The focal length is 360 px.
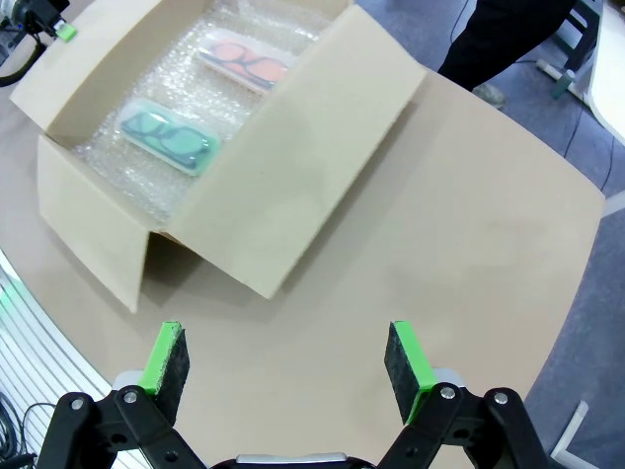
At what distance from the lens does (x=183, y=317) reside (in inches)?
15.58

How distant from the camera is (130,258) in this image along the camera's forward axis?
0.332 meters

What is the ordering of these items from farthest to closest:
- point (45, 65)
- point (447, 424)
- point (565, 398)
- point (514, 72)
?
point (514, 72), point (565, 398), point (45, 65), point (447, 424)

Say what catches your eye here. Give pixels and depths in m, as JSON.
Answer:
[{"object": "pink case", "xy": [249, 64], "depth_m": 0.433}, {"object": "green case", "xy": [171, 136], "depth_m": 0.418}]

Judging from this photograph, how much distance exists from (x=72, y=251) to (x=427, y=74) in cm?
55.7

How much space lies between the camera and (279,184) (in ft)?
1.152

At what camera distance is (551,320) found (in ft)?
1.215

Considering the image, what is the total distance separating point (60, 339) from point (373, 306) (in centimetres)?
42.4

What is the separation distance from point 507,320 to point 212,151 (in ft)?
1.348

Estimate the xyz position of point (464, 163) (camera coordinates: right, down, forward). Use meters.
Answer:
(0.193, -0.091, 0.420)

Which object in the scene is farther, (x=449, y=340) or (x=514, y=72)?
(x=514, y=72)

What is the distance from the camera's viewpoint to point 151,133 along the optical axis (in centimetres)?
42.4

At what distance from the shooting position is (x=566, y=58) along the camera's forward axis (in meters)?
1.470

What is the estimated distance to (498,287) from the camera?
384 millimetres

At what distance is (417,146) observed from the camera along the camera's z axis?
0.427m

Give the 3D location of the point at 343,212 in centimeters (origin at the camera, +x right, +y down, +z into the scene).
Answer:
(3.5, -2.5, 41.2)

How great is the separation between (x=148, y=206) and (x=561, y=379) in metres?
1.549

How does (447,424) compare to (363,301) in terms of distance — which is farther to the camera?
(363,301)
